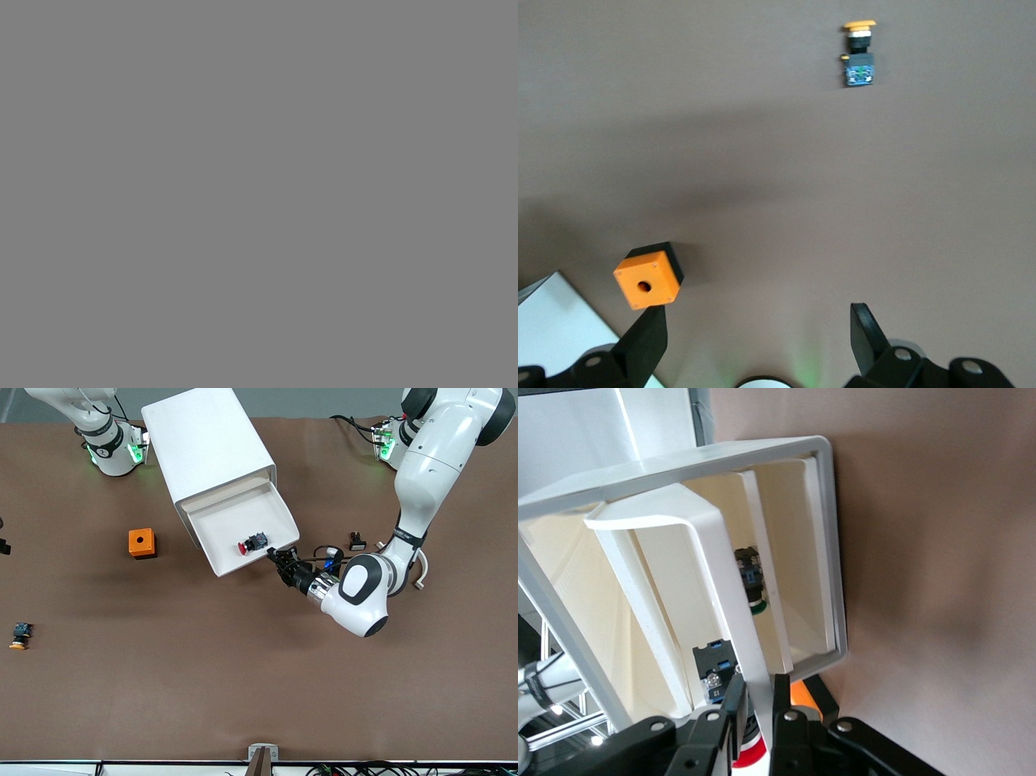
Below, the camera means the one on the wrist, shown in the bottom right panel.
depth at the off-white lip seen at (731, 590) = 0.137m.
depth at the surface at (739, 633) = 0.144m.
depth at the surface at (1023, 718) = 0.211m.
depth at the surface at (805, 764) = 0.085m.
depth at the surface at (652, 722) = 0.110m.
